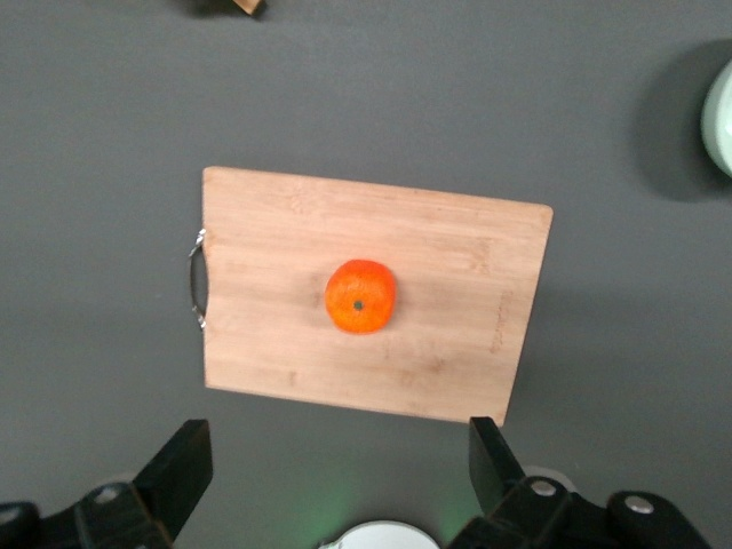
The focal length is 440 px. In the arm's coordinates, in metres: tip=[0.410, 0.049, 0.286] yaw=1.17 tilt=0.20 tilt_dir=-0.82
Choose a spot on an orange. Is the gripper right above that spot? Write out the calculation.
Orange: at (361, 286)
Spot straight below the gripper: (379, 275)
Error right in the picture ≈ -0.014 m
Error up in the picture ≈ -0.006 m
Picture right, in the arm's axes = (cos(yaw), sin(yaw)) = (cos(1.17), sin(1.17)) = (0.390, 0.921)
Picture up, in the arm's axes = (-sin(yaw), cos(yaw)) = (-0.921, 0.390)
Move = error right × picture right + error up × picture up = -0.014 × (0.390, 0.921) + (-0.006) × (-0.921, 0.390) = (0.000, -0.015) m
Goal = tip + move = (0.410, 0.049) + (0.000, -0.015) = (0.410, 0.034) m
Distance to move = √(0.000² + (-0.015)²) = 0.015 m
Lined up (within 0.02 m)? 0.015 < 0.02, so yes
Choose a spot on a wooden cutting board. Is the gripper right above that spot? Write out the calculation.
Wooden cutting board: at (463, 254)
Spot straight below the gripper: (379, 275)
Error right in the picture ≈ 0.079 m
Error up in the picture ≈ 0.011 m
Picture right, in the arm's axes = (cos(yaw), sin(yaw)) = (cos(1.17), sin(1.17)) = (0.390, 0.921)
Picture up, in the arm's axes = (-sin(yaw), cos(yaw)) = (-0.921, 0.390)
Move = error right × picture right + error up × picture up = 0.079 × (0.390, 0.921) + 0.011 × (-0.921, 0.390) = (0.021, 0.077) m
Goal = tip + move = (0.410, 0.049) + (0.021, 0.077) = (0.431, 0.126) m
Distance to move = √(0.021² + 0.077²) = 0.080 m
Lined up (within 0.02 m)? 0.080 ≥ 0.02, so no
